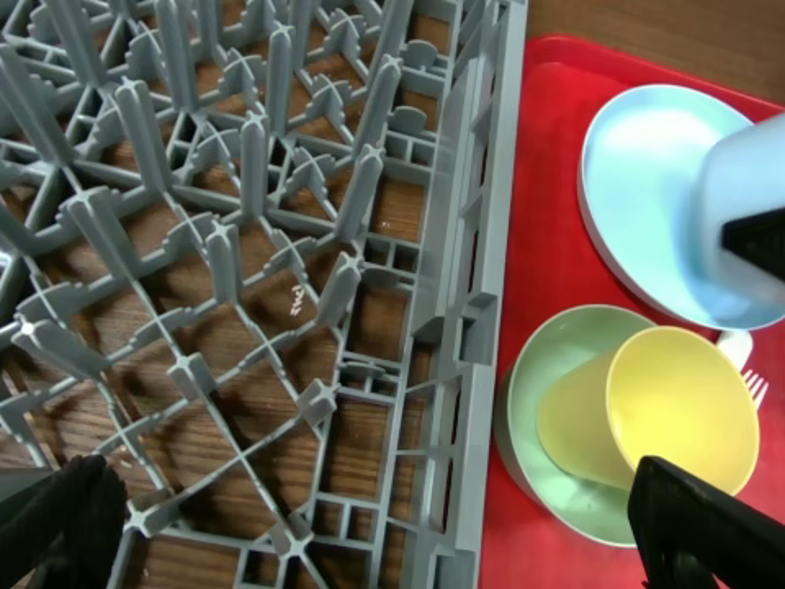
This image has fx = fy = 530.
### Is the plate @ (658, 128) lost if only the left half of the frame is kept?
Yes.

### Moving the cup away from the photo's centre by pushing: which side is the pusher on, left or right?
Left.

